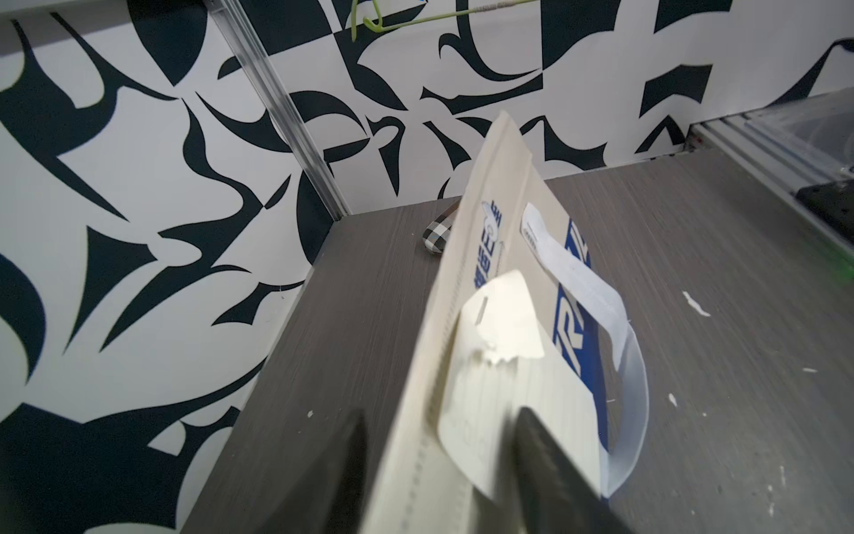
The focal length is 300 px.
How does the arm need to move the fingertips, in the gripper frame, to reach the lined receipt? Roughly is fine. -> Using the gripper's own axes, the move from the fingertips to the lined receipt is 36mm right, 4mm up and 19mm forward.
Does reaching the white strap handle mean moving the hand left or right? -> The white strap handle lies to the gripper's right.
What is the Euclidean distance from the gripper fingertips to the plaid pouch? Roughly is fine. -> The plaid pouch is located 391mm from the end effector's fingertips.
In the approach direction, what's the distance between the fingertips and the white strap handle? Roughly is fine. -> Looking down the gripper's axis, the fingertips are behind the white strap handle by 85mm.
